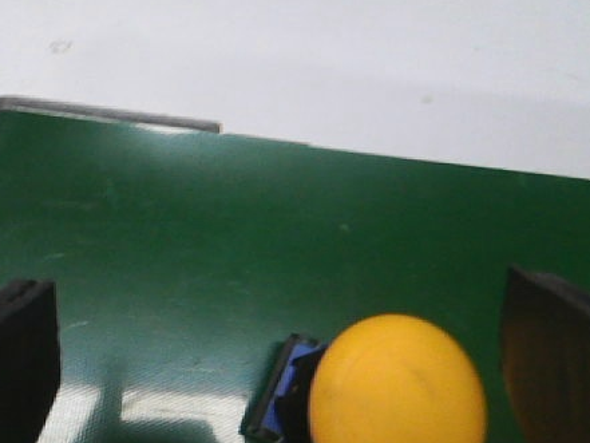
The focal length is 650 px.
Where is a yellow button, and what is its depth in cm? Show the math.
Location: (398, 414)
Endpoints: (308, 414), (486, 414)
Span in the image = 486 - 308 = 178 px
True span: about 3.7 cm
Depth = focal length * true span / span in the image = 650 * 3.7 / 178 = 13.5 cm
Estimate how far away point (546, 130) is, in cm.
33.1
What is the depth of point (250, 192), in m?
0.224
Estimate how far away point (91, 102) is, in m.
0.303
